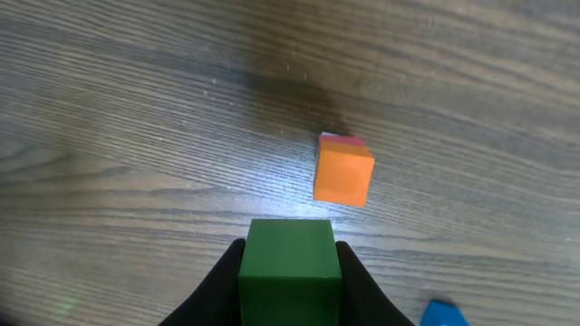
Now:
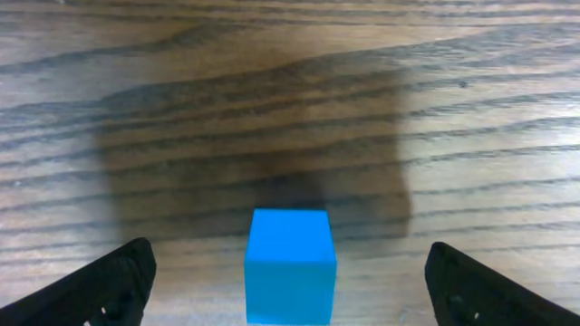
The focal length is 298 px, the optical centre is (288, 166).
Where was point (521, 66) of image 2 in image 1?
[552, 274]
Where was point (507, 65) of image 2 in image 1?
[546, 272]
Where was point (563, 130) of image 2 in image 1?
[566, 300]
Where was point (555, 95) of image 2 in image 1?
[564, 287]
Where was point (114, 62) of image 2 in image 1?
[404, 239]
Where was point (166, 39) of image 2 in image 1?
[426, 237]
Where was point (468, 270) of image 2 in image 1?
on the gripper
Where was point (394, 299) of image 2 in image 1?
out of view
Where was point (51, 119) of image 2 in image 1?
[369, 251]
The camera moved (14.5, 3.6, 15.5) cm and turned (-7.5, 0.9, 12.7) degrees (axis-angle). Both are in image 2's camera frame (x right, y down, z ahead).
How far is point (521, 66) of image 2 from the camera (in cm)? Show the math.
In image 1: (552, 274)
Lens distortion: small
Corrected for the turn = (552, 274) rotated by (7.5, -0.9, -12.7) degrees = (550, 174)
Parallax in y = 174 - 66 = 108 px
Pixels from centre = 174 - 166 = 8 px
Depth = (focal length * move down - pixels from centre * move ahead) / parallax = (298 * 3.6 - 8 * 15.5) / 108 = (1072.8 - 124) / 108 = 948.8 / 108 = 8.8 cm
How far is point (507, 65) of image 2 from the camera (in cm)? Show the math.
In image 1: (546, 272)
Lens distortion: small
Corrected for the turn = (546, 272) rotated by (7.5, -0.9, -12.7) degrees = (544, 173)
Parallax in y = 173 - 65 = 108 px
Pixels from centre = 173 - 166 = 7 px
Depth = (focal length * move down - pixels from centre * move ahead) / parallax = (298 * 3.6 - 7 * 15.5) / 108 = (1072.8 - 108.5) / 108 = 964.3 / 108 = 8.9 cm
